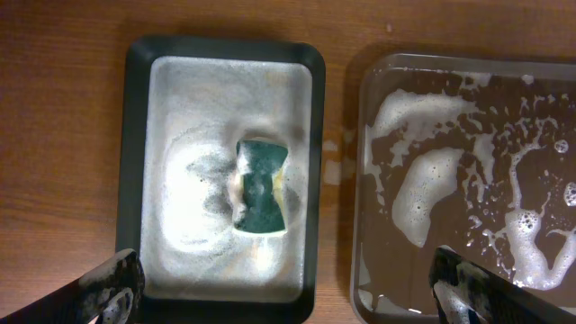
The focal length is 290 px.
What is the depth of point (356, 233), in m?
0.316
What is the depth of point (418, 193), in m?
0.322
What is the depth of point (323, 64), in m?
0.278
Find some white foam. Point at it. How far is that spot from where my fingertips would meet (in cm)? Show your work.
Where the fingertips would meet: at (285, 266), depth ≈ 9.5 cm
White foam: at (428, 184), depth ≈ 32.2 cm
Forward = object depth - fingertip depth = 32.2 - 9.5 = 22.7 cm
Right of the fingertips ≈ 15.6 cm
Down from the fingertips ≈ -0.9 cm
Straight-line distance = √(forward² + right² + down²) = √(22.7² + 15.6² + (-0.9)²) = 27.6 cm
